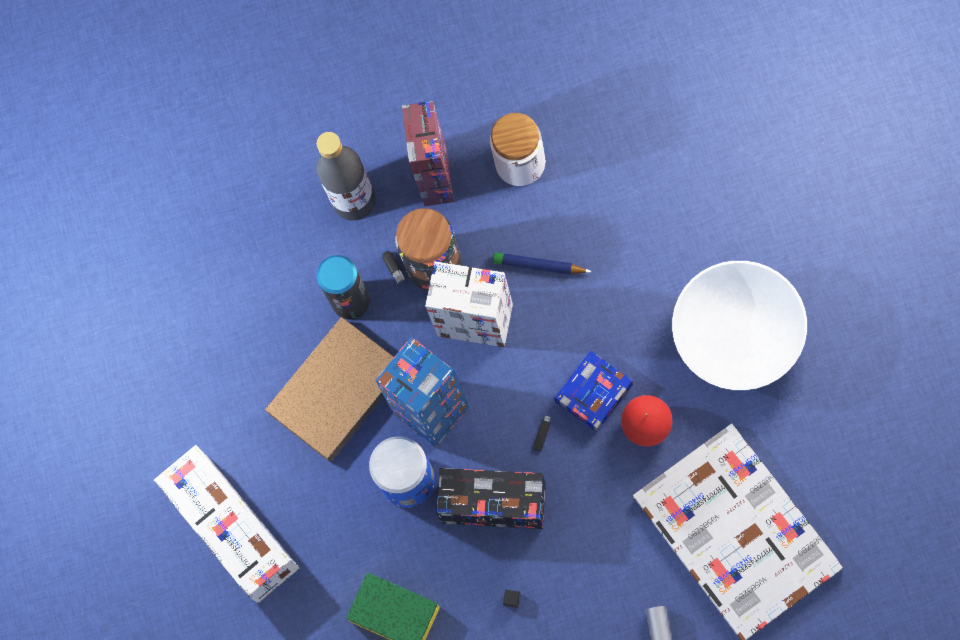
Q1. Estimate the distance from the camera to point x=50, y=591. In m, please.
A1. 2.88

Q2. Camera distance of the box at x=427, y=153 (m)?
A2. 2.80

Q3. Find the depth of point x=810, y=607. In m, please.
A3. 2.79

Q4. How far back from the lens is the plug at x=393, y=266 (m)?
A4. 2.94

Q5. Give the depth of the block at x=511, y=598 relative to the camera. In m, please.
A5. 2.81

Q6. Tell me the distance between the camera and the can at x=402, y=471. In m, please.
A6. 2.77

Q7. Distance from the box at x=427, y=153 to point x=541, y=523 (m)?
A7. 0.50

